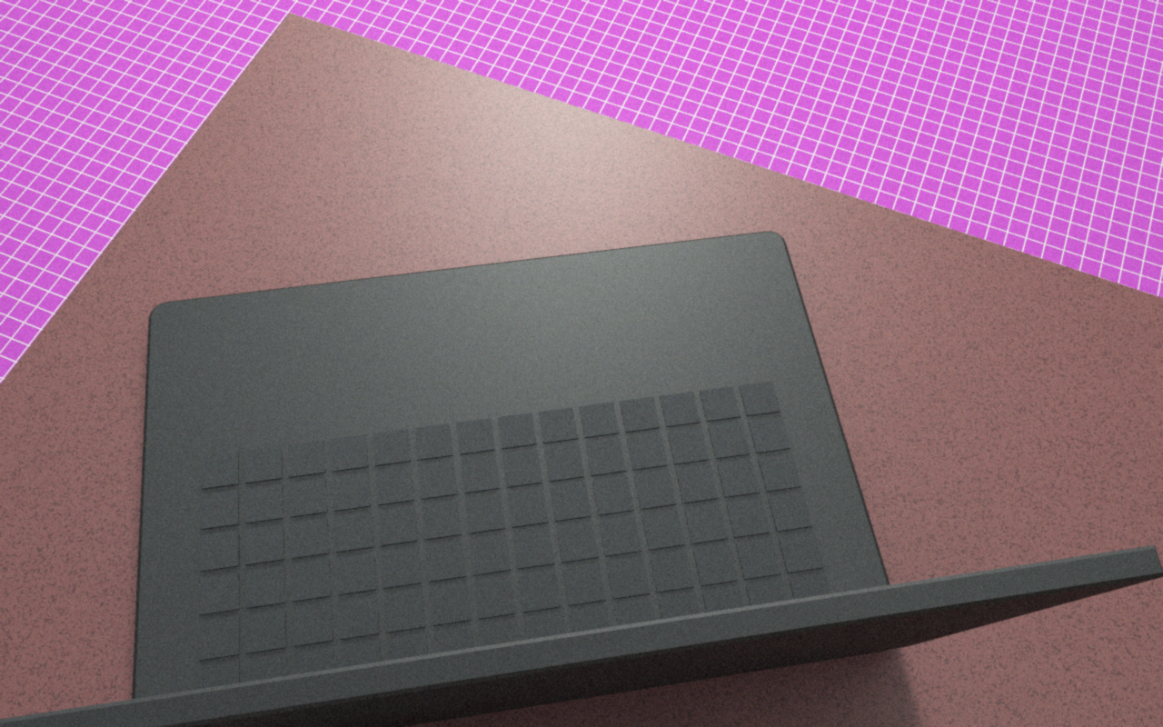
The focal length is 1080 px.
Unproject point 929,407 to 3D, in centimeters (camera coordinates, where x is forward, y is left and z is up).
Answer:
(51.9, -16.7, -2.1)

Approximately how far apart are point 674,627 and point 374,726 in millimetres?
186

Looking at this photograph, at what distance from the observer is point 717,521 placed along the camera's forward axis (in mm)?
474

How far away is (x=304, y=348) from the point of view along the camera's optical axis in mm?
514

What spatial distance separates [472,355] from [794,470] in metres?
0.16

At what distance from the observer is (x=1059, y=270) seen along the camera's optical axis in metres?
0.56

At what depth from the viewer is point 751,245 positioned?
549mm

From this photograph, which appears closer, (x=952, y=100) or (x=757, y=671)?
(x=757, y=671)

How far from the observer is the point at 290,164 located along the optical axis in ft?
1.92

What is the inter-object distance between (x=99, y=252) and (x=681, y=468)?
1107 millimetres

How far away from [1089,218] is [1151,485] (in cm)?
103.3

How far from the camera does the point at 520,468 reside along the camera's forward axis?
48.5 cm

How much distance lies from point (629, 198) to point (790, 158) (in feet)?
3.08

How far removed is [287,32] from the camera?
0.63 meters

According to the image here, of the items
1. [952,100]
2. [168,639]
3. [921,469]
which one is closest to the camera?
[168,639]

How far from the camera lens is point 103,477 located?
493 millimetres

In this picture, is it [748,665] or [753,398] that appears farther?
[753,398]

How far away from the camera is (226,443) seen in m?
0.49

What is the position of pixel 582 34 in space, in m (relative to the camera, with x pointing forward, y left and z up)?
(1.565, -0.002, 0.475)

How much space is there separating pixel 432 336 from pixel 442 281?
0.105ft

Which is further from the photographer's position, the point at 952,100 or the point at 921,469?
the point at 952,100

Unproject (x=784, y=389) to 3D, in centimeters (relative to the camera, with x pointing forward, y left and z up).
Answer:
(50.8, -9.5, -1.2)

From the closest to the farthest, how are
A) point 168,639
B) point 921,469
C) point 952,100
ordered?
point 168,639
point 921,469
point 952,100
